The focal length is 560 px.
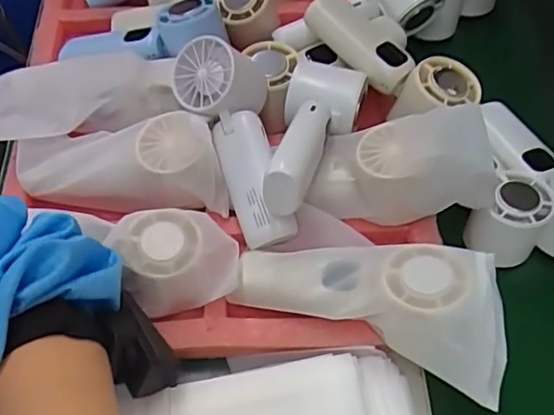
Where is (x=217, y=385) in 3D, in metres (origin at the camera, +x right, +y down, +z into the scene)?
(-0.039, 0.117, 0.355)

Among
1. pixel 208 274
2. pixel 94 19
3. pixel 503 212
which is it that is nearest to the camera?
pixel 208 274

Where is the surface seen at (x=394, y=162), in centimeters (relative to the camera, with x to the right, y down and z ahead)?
(8.1, -3.0, 39.4)

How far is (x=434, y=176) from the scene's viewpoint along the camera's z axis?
0.382m

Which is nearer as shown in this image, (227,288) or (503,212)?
(227,288)

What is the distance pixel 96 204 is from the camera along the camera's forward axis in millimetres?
434

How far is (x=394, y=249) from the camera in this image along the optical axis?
0.360 meters

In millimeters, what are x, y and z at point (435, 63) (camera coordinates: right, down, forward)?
(122, -110, 448)

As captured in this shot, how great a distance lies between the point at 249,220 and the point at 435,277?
14.0cm

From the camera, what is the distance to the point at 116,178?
0.411 meters

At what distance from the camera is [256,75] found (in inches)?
17.60

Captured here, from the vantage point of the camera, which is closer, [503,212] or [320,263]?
[320,263]

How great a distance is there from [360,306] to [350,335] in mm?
35

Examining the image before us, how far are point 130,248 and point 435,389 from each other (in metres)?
0.296

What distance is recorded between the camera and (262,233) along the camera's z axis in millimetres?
397

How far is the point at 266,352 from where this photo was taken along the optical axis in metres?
0.381

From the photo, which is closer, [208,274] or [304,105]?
[208,274]

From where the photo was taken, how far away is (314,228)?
1.345 ft

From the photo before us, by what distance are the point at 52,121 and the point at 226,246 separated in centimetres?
17.3

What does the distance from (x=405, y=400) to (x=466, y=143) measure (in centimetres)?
17.6

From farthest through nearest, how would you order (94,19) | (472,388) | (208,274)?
(94,19), (208,274), (472,388)

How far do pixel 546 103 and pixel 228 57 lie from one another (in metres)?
0.488

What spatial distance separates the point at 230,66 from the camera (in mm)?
400
